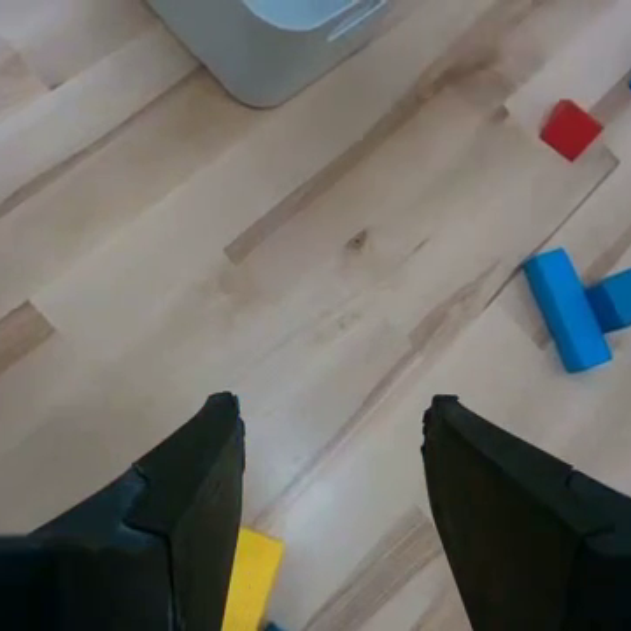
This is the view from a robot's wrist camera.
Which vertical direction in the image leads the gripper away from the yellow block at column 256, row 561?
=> up
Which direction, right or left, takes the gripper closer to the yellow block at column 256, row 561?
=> left
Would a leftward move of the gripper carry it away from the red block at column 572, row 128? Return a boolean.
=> true
